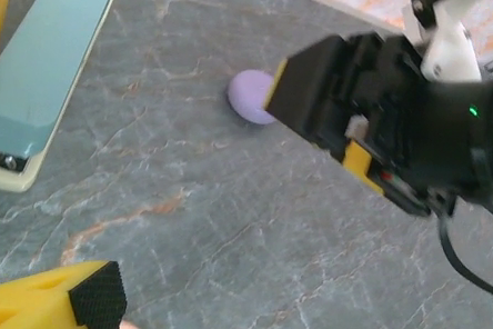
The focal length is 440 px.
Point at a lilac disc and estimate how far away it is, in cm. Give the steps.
Pixel: (249, 89)
Endpoints: (249, 70), (252, 122)
Size in the image = √((252 - 249)² + (122 - 70)²) = 52 px
True size ≈ 4.5 cm
Distance = focal length · true size / size in the image = 440 · 4.5 / 52 = 38.1 cm
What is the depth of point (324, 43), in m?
0.241
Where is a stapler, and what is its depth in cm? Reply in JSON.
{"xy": [19, 103], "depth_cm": 19.4}
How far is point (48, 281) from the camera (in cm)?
7.7
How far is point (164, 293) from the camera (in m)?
0.260
